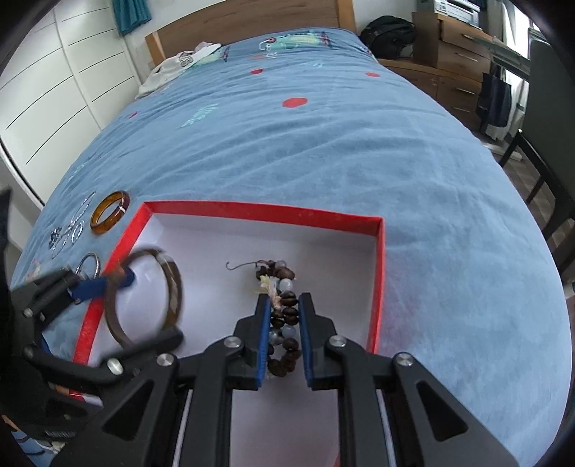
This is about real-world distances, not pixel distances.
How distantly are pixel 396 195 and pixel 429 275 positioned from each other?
0.243ft

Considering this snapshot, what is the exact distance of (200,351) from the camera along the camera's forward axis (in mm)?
130

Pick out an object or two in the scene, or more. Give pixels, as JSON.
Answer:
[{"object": "bangle", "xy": [173, 291]}, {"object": "red box", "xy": [380, 252]}]

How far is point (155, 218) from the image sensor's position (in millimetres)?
193

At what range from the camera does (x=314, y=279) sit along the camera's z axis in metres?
0.143

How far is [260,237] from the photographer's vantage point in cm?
16.9

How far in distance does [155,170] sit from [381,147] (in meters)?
0.298

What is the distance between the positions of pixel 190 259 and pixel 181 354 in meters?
0.078

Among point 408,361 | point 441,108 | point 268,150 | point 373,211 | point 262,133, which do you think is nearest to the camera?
point 408,361

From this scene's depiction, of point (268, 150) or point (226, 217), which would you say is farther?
point (268, 150)

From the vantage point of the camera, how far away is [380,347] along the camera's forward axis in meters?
0.108

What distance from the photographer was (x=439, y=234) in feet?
0.444

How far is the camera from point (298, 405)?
0.336ft

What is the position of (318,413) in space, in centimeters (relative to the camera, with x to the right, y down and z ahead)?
(2.0, 9.9, 9.7)

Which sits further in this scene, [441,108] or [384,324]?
[441,108]

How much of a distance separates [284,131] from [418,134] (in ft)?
0.566

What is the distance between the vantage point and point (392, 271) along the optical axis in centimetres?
13.0

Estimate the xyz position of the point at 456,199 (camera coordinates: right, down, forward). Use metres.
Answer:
(0.153, -0.038, 0.150)
